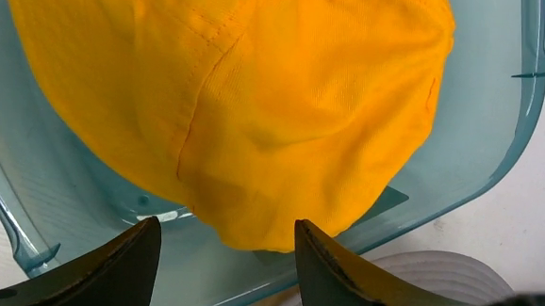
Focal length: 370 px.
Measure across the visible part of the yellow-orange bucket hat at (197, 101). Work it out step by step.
Real span ~ 20.5 cm
Opposite edges: (49, 101), (436, 101)
Apparent span = 436 - 49 = 387 px
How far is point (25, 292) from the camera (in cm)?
7.5
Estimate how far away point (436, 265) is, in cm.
23.6
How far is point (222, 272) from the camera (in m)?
0.254
